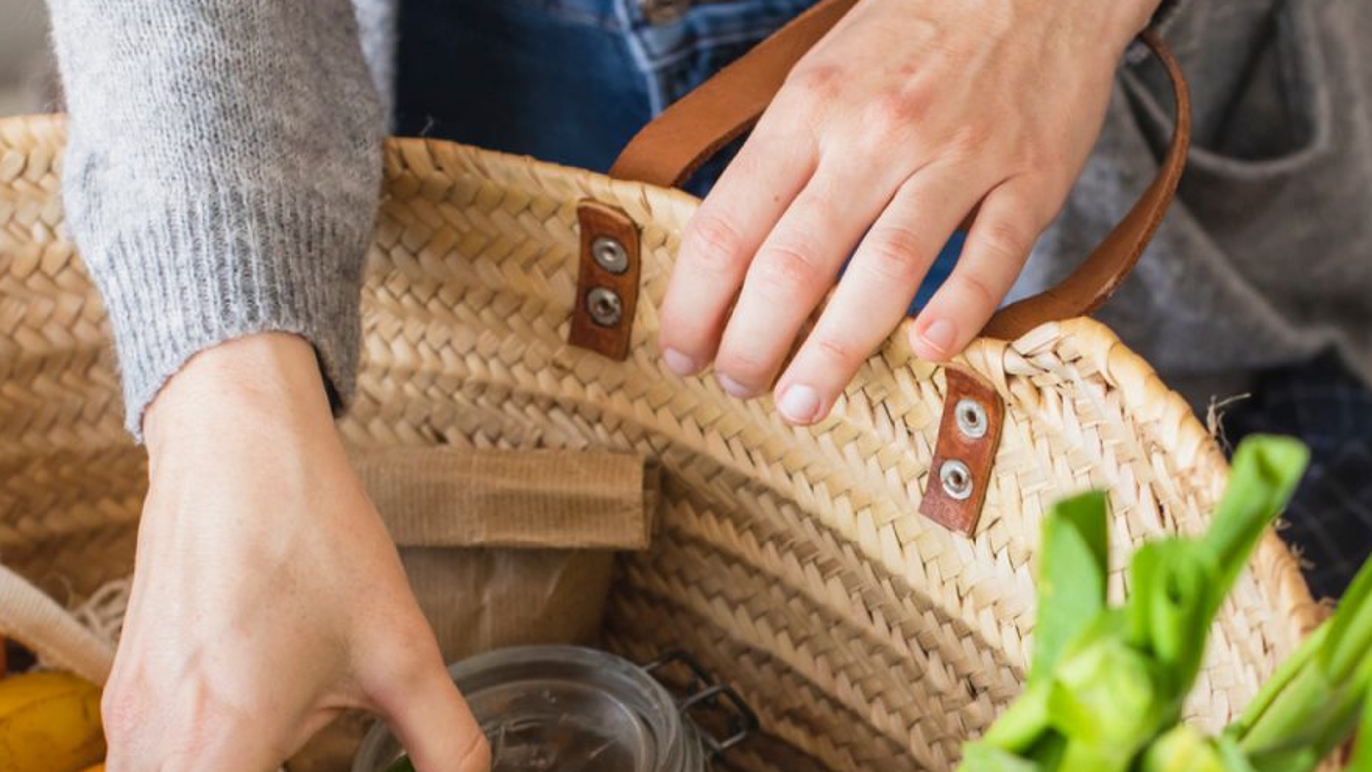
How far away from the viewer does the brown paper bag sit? Around 111.8 centimetres.
